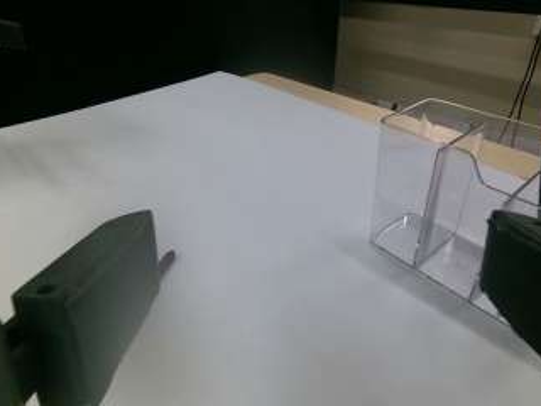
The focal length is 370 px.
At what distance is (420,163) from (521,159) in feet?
0.233

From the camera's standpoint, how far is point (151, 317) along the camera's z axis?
240 mm

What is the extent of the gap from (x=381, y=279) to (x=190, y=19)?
0.969 metres

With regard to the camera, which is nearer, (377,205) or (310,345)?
(310,345)

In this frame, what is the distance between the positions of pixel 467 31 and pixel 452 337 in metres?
1.436

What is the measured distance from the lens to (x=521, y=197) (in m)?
0.193

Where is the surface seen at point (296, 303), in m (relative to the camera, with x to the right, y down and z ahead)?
(0.017, 0.066, 0.240)

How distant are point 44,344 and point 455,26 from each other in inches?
63.31

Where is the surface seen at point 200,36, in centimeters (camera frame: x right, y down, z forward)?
(-19.5, -46.5, 103.1)

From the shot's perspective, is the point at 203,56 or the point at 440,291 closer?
the point at 440,291

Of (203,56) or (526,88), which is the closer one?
(203,56)

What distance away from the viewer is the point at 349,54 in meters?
1.731

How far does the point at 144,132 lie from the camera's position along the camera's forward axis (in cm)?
48.7

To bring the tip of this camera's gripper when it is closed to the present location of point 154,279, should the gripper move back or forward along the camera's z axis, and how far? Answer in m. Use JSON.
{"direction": "back", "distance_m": 0.031}

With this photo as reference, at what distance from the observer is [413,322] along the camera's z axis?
22.1 centimetres

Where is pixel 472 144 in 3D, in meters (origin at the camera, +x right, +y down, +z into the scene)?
(0.130, -0.037, 0.229)

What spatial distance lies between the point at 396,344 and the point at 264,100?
42.6 centimetres

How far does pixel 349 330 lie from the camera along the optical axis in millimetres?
220

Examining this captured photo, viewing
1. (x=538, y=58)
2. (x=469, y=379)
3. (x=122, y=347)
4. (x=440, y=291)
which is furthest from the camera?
(x=538, y=58)

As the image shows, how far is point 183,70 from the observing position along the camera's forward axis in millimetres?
1035

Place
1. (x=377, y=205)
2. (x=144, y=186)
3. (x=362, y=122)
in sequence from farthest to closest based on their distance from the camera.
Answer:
(x=362, y=122), (x=144, y=186), (x=377, y=205)

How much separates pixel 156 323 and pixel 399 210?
6.90 inches

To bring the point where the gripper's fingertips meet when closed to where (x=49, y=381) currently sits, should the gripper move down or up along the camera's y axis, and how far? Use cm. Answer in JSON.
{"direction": "down", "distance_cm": 2.0}

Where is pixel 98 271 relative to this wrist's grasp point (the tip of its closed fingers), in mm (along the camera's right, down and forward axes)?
(-42, 5, -51)

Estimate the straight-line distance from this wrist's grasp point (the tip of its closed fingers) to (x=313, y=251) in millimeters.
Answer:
171

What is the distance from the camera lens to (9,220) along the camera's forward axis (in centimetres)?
34.1

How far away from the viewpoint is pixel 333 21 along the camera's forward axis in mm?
1338
